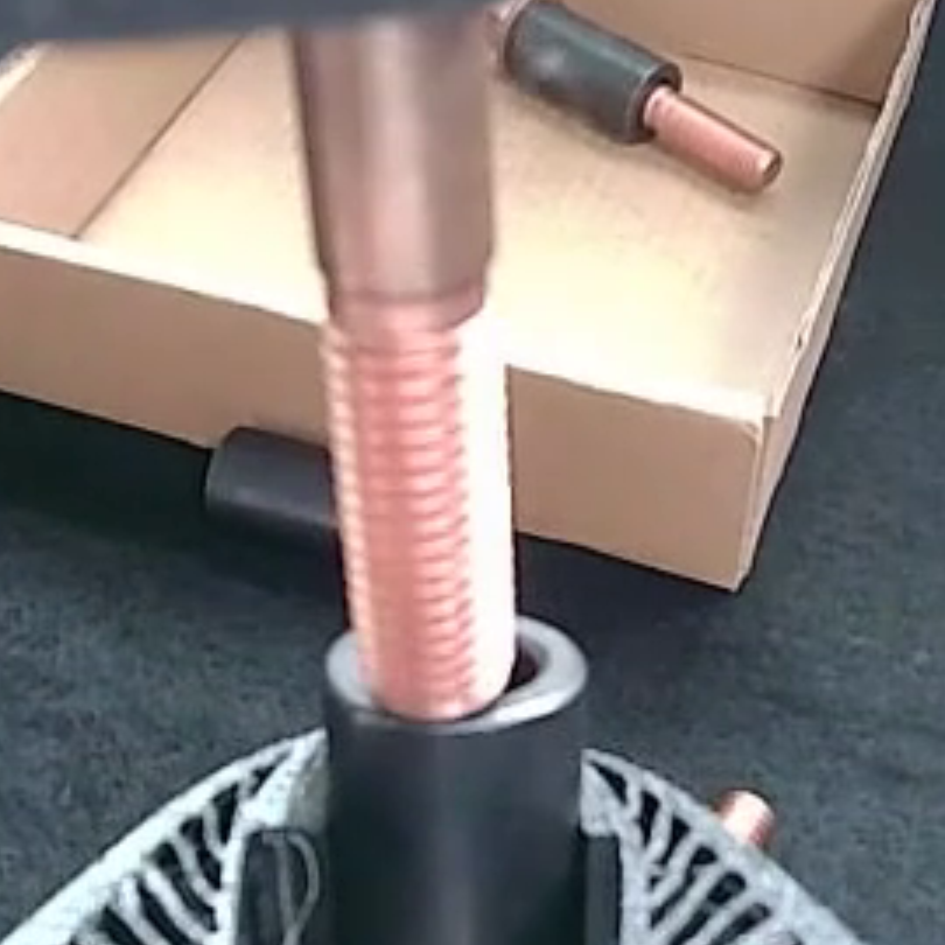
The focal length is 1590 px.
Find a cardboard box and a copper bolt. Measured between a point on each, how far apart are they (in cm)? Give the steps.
Cardboard box: pixel (677, 323), depth ~ 31.7 cm
Copper bolt: pixel (694, 131), depth ~ 34.0 cm
Gap in the image plane ~ 4.4 cm
Depth gap = 34.0 - 31.7 = 2.3 cm
Distance = sqrt(gap in the image plane**2 + depth gap**2) = sqrt(4.4**2 + 2.3**2) = 5.0 cm
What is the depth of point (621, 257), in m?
0.331
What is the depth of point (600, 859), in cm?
11.8
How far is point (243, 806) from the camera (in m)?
0.117
